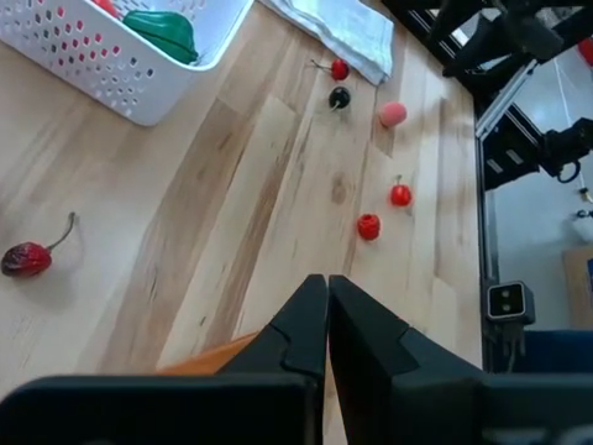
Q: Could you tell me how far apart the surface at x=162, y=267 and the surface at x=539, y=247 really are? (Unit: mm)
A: 3296
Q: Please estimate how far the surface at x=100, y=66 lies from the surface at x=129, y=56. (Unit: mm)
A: 27
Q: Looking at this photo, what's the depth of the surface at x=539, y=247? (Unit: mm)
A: 2960
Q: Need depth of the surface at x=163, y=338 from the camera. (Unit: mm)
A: 256
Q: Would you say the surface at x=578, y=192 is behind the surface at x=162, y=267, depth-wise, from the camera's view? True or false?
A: true
